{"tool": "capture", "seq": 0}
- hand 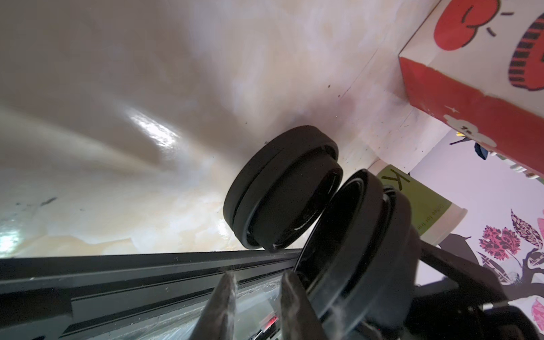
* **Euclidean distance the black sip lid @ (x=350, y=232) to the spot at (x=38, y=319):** 13.8 centimetres
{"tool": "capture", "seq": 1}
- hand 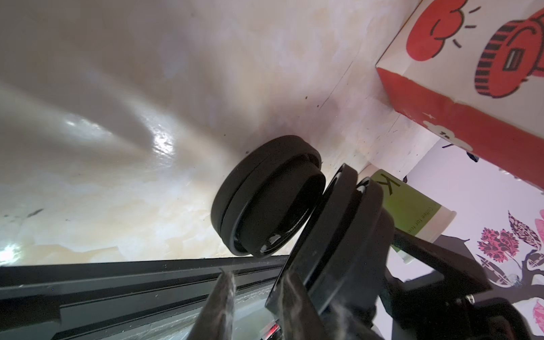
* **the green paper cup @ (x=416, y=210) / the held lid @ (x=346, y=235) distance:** 25.0 centimetres
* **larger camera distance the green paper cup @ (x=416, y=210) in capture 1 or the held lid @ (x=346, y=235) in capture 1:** the green paper cup
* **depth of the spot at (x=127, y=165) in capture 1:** 8.7 centimetres
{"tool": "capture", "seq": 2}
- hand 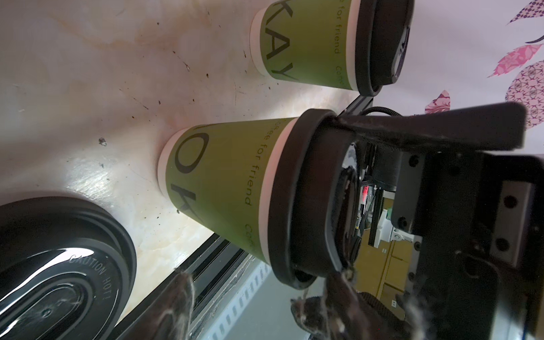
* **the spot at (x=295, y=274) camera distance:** 11.1 centimetres
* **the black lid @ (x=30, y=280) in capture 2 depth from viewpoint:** 9.2 centimetres
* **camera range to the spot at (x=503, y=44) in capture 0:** 13.1 centimetres
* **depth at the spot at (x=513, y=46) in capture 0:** 12.9 centimetres
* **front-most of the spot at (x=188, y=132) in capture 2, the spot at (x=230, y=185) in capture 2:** the spot at (x=230, y=185) in capture 2
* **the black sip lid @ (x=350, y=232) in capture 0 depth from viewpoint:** 9.7 centimetres
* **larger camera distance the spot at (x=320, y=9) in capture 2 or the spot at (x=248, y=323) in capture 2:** the spot at (x=248, y=323) in capture 2
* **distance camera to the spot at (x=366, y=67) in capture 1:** 16.3 centimetres
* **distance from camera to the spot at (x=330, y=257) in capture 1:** 10.1 centimetres
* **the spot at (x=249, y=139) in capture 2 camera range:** 11.4 centimetres
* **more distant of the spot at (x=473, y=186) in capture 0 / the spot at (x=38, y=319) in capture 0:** the spot at (x=473, y=186) in capture 0
